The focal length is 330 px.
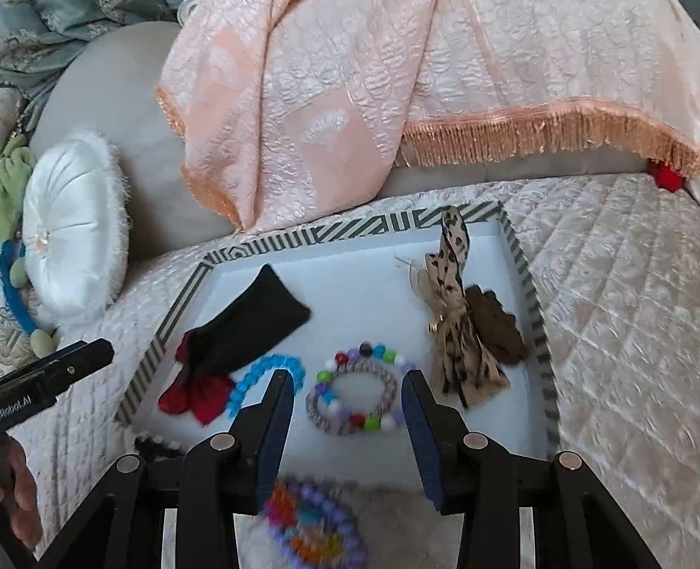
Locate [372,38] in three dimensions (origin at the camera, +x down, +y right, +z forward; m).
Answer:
(-0.258, 0.025, 0.271)

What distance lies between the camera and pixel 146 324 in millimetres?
381

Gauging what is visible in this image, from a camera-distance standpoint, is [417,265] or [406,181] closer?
[417,265]

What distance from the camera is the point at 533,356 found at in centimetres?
17.1

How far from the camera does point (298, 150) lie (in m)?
0.375

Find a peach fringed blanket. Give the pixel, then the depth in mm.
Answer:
[419,60], 269 mm

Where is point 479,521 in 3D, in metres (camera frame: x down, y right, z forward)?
(0.047, 0.026, 0.049)

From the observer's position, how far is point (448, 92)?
0.282 meters

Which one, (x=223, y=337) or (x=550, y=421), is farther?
(x=223, y=337)

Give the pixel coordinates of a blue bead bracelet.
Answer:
[263, 377]

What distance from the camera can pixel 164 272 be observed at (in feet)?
1.576

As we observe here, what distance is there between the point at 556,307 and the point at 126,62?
681 mm

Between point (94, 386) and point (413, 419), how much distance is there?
0.436 m

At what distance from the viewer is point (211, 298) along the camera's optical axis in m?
0.356

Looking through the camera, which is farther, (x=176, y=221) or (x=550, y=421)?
(x=176, y=221)

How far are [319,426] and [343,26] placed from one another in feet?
1.299

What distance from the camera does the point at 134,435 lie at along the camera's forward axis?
9.51 inches

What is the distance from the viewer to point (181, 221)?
53.0 centimetres

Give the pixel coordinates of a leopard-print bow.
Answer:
(456, 334)

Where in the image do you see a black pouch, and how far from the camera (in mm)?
(255, 324), 245 mm

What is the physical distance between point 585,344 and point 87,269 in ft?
2.112

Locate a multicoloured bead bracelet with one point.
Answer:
(358,395)

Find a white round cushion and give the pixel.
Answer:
(73, 245)
